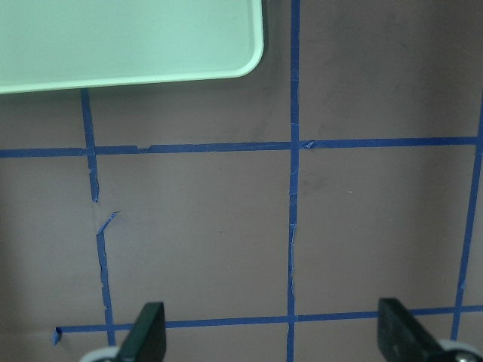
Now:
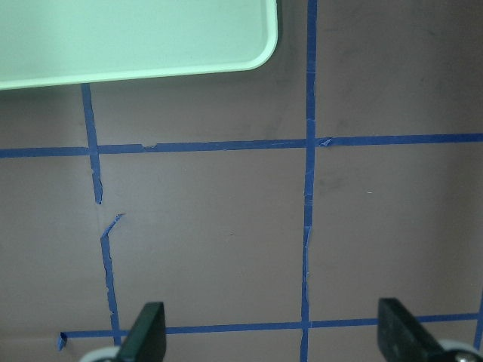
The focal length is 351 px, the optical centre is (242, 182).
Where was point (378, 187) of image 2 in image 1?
[358, 187]
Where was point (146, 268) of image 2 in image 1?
[140, 264]
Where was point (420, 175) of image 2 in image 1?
[397, 176]
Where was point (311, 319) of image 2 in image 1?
[296, 313]
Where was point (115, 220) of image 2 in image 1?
[111, 218]
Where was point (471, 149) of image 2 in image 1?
[443, 152]
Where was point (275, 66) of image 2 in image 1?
[261, 74]
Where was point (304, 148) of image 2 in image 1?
[289, 150]
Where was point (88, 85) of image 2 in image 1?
[86, 90]
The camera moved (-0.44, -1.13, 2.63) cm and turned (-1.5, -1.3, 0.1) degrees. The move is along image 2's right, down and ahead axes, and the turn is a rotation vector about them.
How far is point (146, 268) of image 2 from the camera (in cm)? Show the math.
Match in image 1: (140, 264)
Lens distortion: small
With the camera's turn undone = (140, 264) rotated by (1.5, 1.3, -0.1) degrees = (149, 254)
Parallax in y = 254 − 268 = -14 px
Pixels from centre = 254 − 182 = 72 px
Depth = (focal length × move down − pixels from centre × move ahead) / parallax = (351 × (-1.13) − 72 × 2.63) / (-14) = (-396.63 − 189.36) / (-14) = -585.99 / (-14) = 41.9 cm
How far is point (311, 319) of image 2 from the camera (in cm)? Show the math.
Match in image 1: (296, 313)
Lens distortion: small
With the camera's turn undone = (296, 313) rotated by (1.5, 1.3, -0.1) degrees = (304, 303)
Parallax in y = 303 − 319 = -16 px
Pixels from centre = 303 − 182 = 121 px
Depth = (focal length × move down − pixels from centre × move ahead) / parallax = (351 × (-1.13) − 121 × 2.63) / (-16) = (-396.63 − 318.23) / (-16) = -714.86 / (-16) = 44.7 cm
